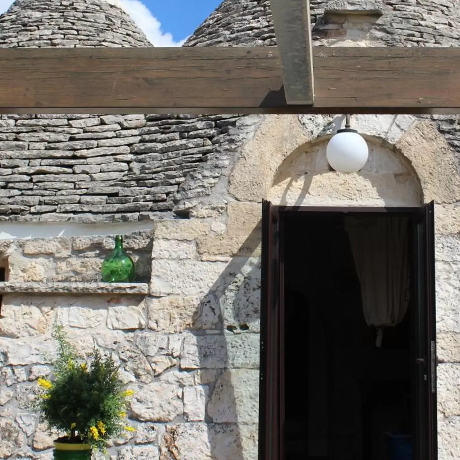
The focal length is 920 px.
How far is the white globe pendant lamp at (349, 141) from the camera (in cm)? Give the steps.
Edges: (346, 114), (346, 173)
Actual size ≈ 36.8 cm
Size in the image = 173 - 114 = 59 px
Depth = focal length * actual size / size in the image = 920 * 36.8 / 59 = 573.8 cm
